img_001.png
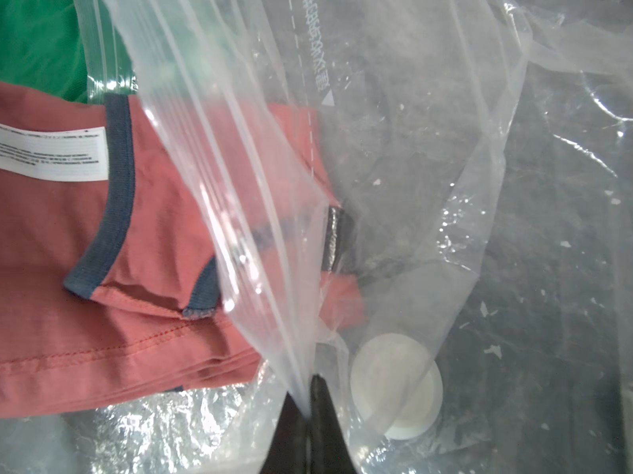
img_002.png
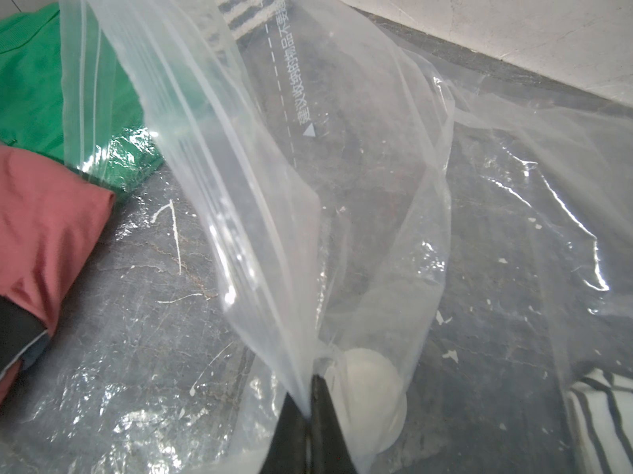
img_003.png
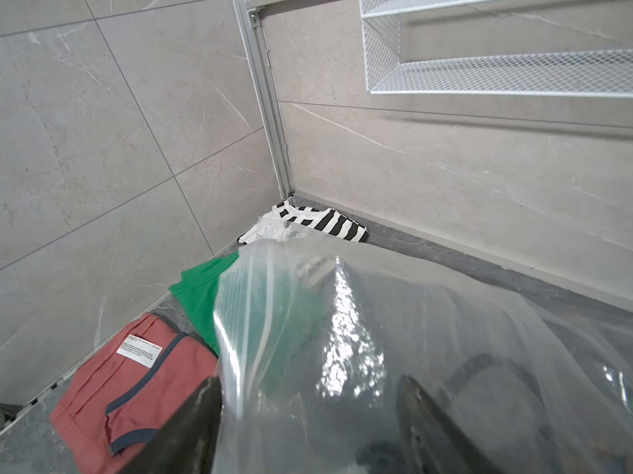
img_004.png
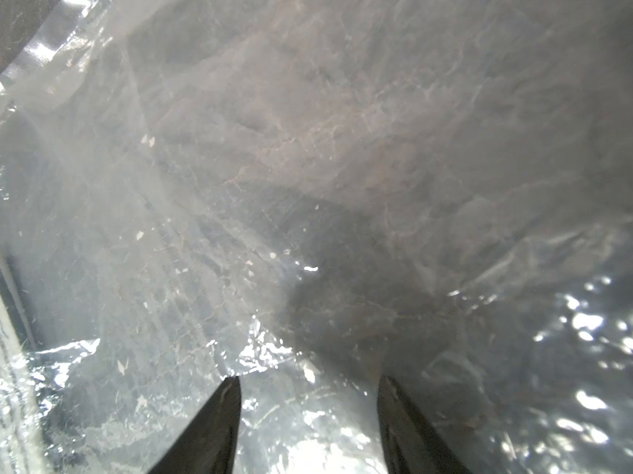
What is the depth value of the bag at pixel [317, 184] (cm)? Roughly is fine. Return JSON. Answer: {"answer_cm": 11}
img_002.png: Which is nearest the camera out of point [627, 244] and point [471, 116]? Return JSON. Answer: {"answer": "point [627, 244]"}
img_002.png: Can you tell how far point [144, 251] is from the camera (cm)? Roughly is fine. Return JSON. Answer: {"answer_cm": 21}
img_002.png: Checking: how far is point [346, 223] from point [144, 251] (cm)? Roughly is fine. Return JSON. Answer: {"answer_cm": 17}
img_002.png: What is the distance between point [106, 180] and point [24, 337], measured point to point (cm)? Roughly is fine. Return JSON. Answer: {"answer_cm": 13}
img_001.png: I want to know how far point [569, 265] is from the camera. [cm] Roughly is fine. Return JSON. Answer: {"answer_cm": 19}
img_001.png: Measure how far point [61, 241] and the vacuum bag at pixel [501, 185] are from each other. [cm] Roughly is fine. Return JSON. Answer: {"answer_cm": 29}
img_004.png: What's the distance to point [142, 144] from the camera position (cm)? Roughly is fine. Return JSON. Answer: {"answer_cm": 15}
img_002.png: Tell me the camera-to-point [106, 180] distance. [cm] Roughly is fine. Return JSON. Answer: {"answer_cm": 24}
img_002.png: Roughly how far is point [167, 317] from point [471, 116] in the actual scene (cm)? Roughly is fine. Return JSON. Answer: {"answer_cm": 35}
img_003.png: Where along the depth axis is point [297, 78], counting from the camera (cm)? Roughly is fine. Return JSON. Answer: {"answer_cm": 58}
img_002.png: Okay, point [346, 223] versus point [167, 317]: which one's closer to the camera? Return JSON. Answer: {"answer": "point [167, 317]"}
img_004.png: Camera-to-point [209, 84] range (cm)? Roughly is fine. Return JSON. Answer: {"answer_cm": 13}
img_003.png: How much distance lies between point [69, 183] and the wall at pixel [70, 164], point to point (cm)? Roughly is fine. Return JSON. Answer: {"answer_cm": 3}
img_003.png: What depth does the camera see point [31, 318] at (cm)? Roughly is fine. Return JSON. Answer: {"answer_cm": 45}
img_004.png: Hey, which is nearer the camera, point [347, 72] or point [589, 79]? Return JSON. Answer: {"answer": "point [589, 79]"}
